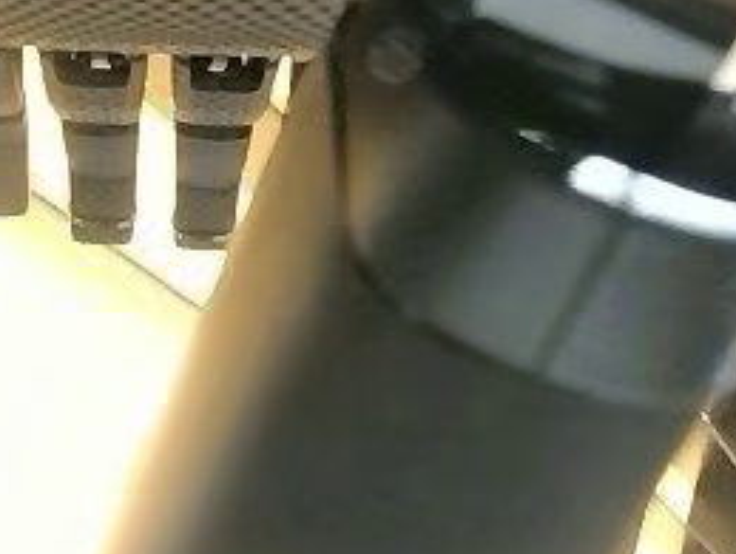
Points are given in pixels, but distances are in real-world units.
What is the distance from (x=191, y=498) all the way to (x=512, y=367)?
0.027 metres

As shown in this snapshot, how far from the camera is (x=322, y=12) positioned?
66 millimetres

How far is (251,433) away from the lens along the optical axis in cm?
6.4

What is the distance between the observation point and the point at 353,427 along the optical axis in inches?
2.44

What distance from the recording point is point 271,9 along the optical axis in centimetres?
6.6

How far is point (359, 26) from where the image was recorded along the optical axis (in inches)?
2.32

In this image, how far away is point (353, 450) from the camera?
0.205 feet

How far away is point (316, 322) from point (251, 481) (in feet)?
0.045

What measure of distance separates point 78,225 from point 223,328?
0.266 ft

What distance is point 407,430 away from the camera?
0.062 metres

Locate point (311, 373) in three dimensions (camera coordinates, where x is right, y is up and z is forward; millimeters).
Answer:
(-4, -7, 61)

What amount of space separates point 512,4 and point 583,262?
1.6 centimetres

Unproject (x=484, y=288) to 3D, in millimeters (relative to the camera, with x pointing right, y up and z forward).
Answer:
(7, -1, 57)

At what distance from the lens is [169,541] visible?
0.228 feet

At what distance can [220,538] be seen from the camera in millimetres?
67

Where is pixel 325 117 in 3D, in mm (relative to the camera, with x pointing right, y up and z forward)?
(-3, 11, 61)
